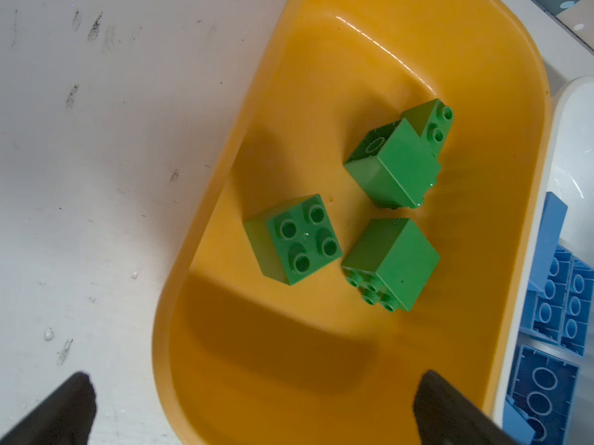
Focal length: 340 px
How far is the green brick at (391, 164) in front of your fingers, counting only the direction they point? I need it in millimeters. No need to be exact.
115

Gripper needs to face the green brick at (391, 164). What's the shift across and up/down? I need it in millimeters. No need to be exact. Count right and up as positive.
81, 17

My fingers vs the green lego at (388, 266): how far apart, left to right? I need it in millimeters. No need to be exact. Use signs: + is right.
76

Robot, how far forward along the approach axis is the yellow tub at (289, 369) from your fingertips? I need it in millimeters. No need to be exact.
69

